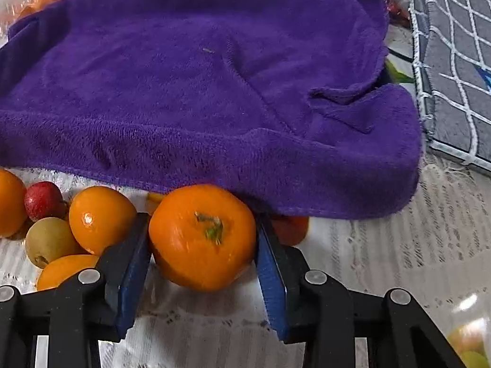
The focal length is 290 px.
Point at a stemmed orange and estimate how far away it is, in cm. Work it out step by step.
Pixel: (202, 237)
Edge pixels: (149, 238), (256, 238)
Span in pixels = 256 - 149 = 107 px
Physical span ~ 3.9 cm
Distance from the camera = focal length * physical span / span in pixels = 290 * 3.9 / 107 = 10.6 cm
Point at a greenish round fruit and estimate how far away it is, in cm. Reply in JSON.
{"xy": [49, 241], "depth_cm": 11.2}
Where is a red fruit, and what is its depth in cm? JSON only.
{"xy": [43, 200], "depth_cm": 13.1}
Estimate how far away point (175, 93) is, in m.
0.196
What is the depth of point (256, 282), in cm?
11.5
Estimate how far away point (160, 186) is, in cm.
14.4
